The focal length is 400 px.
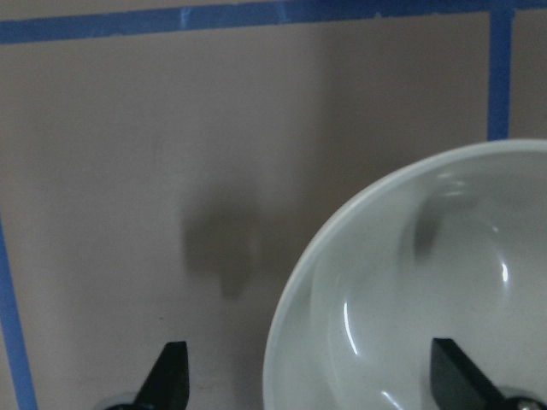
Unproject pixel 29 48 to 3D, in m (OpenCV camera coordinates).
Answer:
(-0.108, -0.069, 0.172)

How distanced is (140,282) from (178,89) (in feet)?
0.30

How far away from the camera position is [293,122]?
0.18 metres

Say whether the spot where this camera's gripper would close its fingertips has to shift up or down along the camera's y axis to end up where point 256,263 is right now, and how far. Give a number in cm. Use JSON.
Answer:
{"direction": "up", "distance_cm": 3.0}

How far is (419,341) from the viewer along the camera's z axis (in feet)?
0.65

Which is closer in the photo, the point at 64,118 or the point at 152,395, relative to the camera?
the point at 152,395

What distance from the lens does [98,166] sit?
182 mm

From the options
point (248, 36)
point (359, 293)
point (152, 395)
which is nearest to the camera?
point (152, 395)

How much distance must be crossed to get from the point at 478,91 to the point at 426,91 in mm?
24

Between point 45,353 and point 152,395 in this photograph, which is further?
point 45,353

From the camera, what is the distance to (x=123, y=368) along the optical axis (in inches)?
7.86

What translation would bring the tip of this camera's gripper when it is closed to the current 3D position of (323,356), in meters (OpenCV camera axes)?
(0.011, 0.018, 0.038)

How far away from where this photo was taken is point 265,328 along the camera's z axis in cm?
19.7

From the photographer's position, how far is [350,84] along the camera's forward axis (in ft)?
0.58

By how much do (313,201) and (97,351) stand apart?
5.16 inches

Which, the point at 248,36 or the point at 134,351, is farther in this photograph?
the point at 134,351

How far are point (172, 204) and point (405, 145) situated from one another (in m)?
0.11

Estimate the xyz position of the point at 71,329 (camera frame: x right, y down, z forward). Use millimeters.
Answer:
(-101, 61, 195)

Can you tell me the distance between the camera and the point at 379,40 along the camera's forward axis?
0.17 m

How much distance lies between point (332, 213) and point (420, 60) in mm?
78

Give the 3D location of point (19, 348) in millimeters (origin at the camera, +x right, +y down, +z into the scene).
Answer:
(-127, 70, 196)

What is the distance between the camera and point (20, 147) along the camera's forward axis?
0.589 ft

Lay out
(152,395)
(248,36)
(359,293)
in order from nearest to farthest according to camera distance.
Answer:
(152,395)
(248,36)
(359,293)

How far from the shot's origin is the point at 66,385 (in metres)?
0.20

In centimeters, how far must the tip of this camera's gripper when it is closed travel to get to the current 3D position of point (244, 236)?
5.9

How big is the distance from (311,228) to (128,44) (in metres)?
0.12

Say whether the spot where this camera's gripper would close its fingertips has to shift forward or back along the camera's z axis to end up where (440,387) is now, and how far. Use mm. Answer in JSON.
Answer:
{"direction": "back", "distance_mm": 25}
